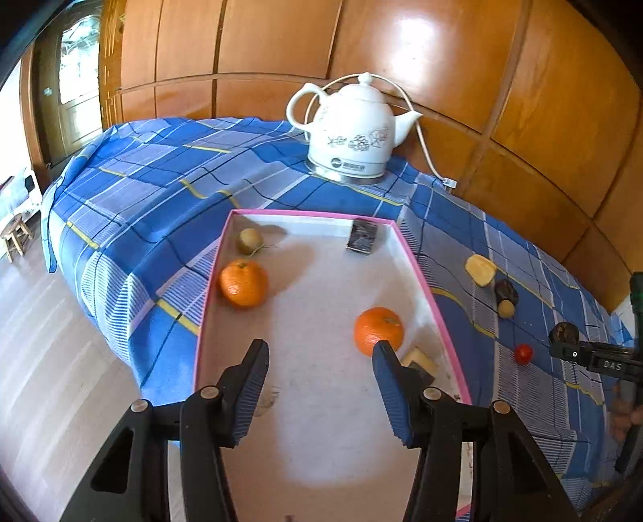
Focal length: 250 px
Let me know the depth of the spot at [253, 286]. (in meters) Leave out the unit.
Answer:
0.184
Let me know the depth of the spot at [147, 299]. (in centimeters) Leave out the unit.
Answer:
18.3
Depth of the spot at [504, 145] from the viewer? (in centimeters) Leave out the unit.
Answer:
36.6
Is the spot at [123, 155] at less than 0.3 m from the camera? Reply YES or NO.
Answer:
NO.
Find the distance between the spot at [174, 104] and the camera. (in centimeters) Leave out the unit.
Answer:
62.4
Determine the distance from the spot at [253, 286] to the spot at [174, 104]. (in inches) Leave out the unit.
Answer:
36.7
